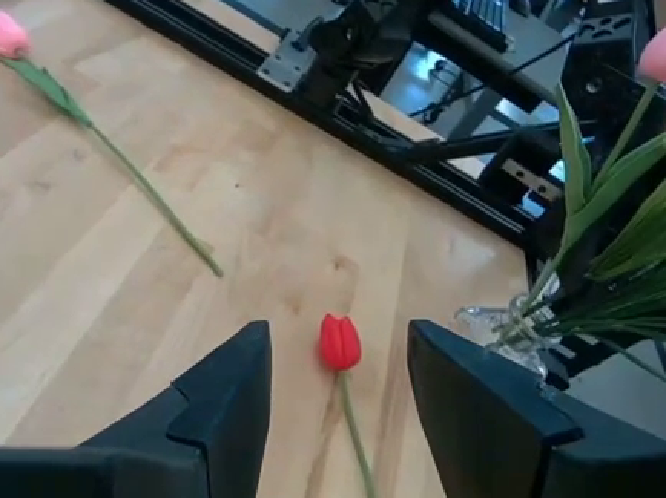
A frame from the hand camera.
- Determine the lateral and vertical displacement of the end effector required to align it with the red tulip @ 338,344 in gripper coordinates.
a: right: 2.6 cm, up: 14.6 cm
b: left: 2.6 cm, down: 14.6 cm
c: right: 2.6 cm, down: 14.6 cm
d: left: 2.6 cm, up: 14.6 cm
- c
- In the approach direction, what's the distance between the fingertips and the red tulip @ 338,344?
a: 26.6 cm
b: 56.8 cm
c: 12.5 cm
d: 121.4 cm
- a
